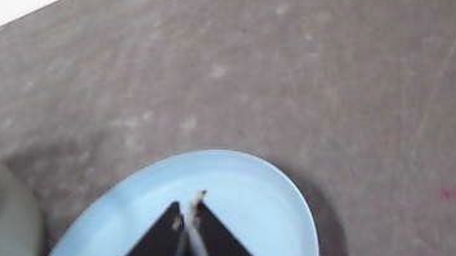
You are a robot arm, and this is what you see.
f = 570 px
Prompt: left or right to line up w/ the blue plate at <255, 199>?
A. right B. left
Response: A. right

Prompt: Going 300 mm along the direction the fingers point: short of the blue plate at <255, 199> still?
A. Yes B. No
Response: B. No

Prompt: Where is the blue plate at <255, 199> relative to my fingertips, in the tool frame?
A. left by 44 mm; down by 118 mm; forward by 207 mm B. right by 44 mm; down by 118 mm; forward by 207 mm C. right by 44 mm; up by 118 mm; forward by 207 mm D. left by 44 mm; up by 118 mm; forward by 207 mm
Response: B. right by 44 mm; down by 118 mm; forward by 207 mm

